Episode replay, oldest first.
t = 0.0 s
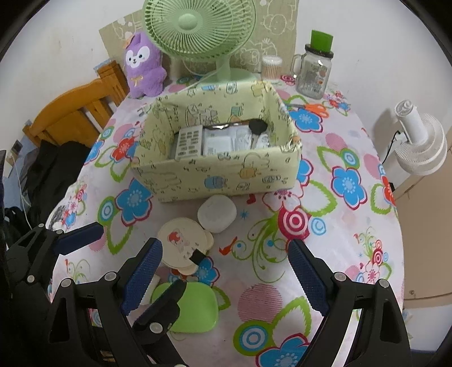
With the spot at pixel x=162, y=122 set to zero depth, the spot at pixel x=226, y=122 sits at 0.048 metres.
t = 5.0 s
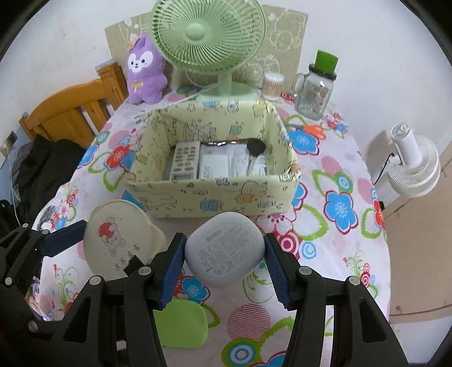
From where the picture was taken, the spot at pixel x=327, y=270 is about 0.212 metres away.
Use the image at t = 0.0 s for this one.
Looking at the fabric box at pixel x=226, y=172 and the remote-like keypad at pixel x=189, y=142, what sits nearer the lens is the fabric box.
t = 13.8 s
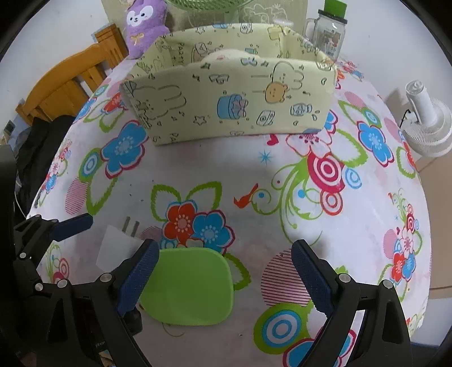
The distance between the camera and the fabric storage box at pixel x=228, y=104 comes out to 0.145 metres.
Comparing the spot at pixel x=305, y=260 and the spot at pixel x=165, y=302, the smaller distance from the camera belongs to the spot at pixel x=305, y=260.
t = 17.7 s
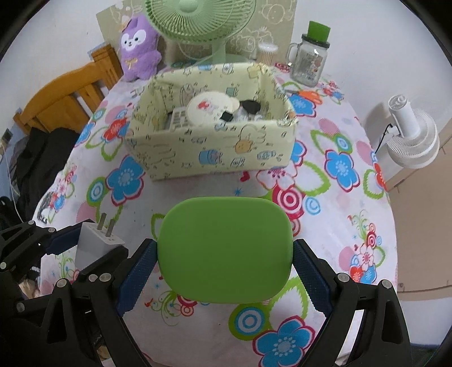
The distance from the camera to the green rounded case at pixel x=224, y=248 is 0.106 metres.
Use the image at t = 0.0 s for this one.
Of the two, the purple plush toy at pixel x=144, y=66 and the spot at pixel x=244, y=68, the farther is the spot at pixel x=244, y=68.
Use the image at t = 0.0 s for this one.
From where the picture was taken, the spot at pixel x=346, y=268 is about 0.191 metres away.
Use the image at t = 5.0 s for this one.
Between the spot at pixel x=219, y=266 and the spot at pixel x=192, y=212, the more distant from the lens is the spot at pixel x=192, y=212.
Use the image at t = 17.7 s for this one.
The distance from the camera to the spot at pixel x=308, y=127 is 0.294 metres.
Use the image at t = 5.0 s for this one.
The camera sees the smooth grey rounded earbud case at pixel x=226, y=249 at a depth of 0.103 metres.
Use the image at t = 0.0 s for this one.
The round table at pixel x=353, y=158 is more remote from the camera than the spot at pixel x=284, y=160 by 0.092 metres.
